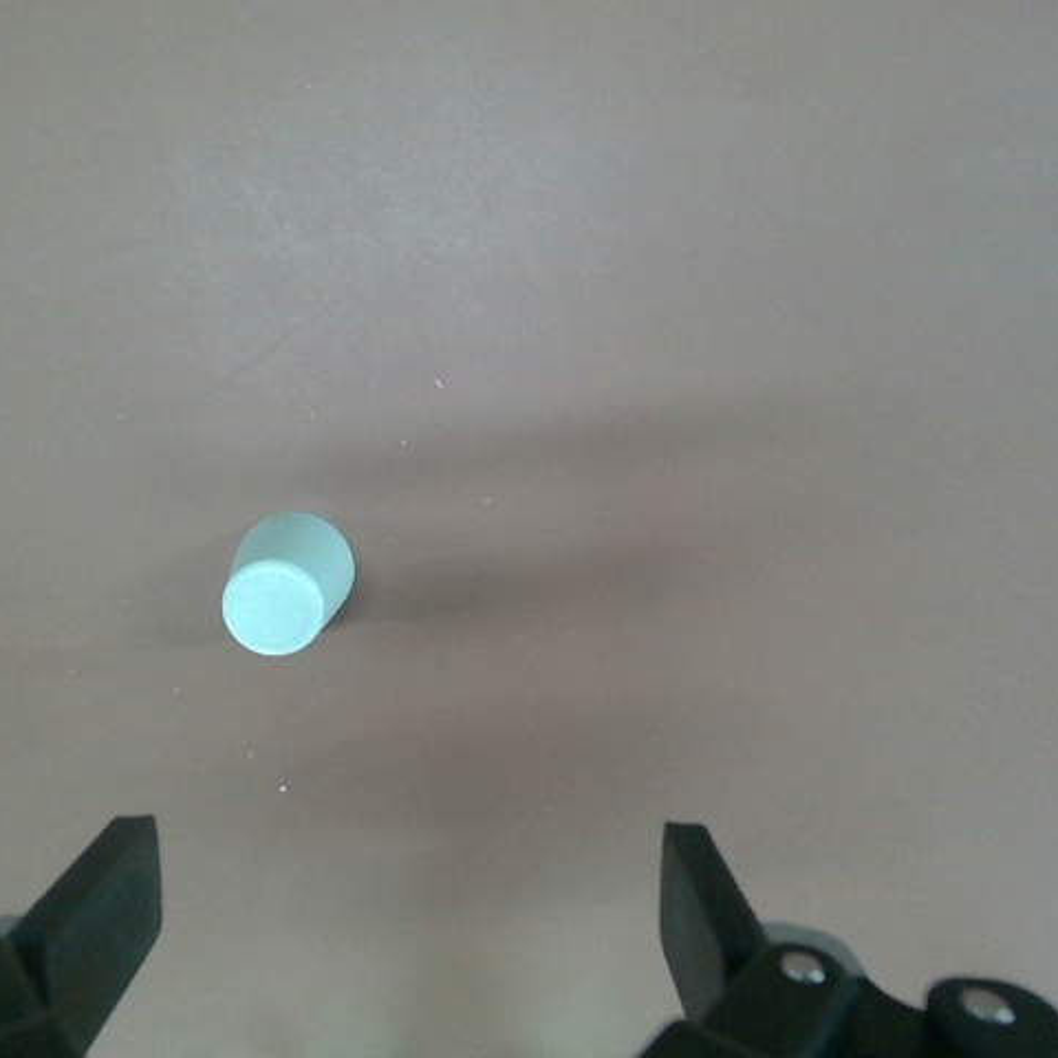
estimated width of the light blue cup - 6.6 cm
the light blue cup camera depth - 46.6 cm
